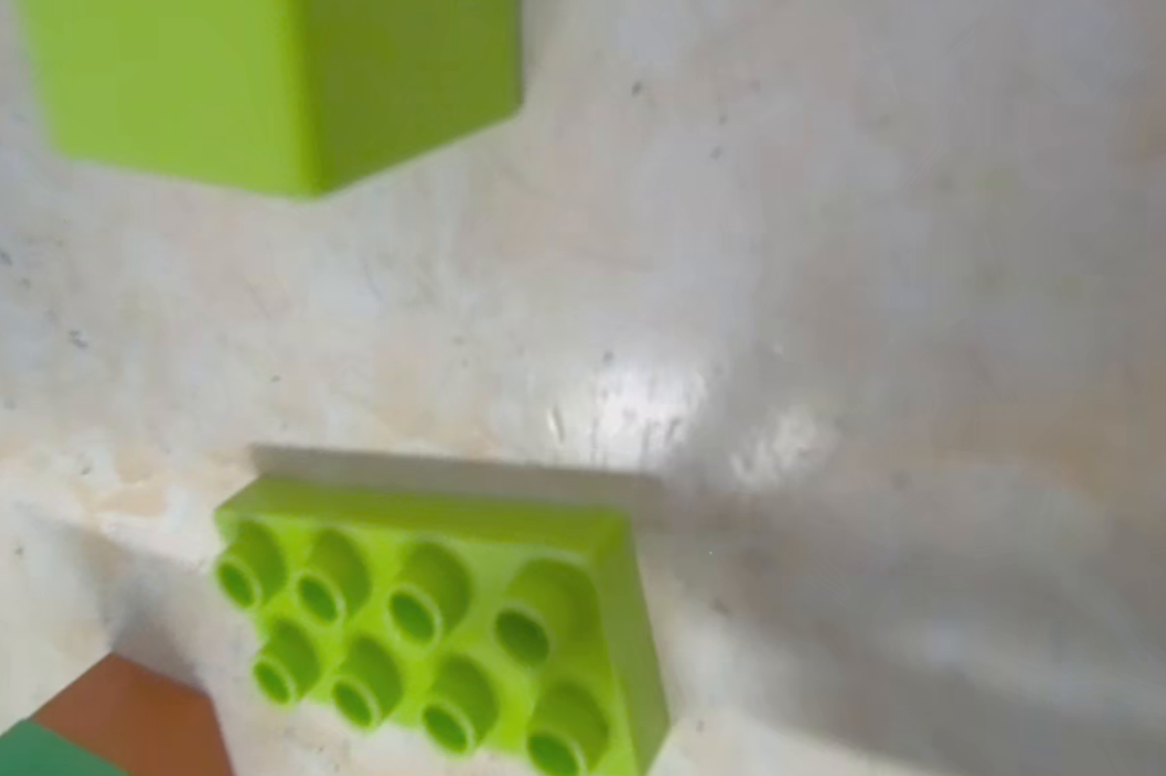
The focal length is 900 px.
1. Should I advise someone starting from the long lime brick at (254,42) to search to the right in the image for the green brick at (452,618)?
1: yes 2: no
1
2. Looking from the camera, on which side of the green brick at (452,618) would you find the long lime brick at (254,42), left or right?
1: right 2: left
2
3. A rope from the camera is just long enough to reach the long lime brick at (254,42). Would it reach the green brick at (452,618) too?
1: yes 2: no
2
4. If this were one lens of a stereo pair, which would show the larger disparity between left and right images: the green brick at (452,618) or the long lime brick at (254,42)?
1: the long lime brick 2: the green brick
1
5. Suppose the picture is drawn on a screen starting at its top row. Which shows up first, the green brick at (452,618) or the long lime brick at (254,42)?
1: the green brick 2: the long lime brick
2
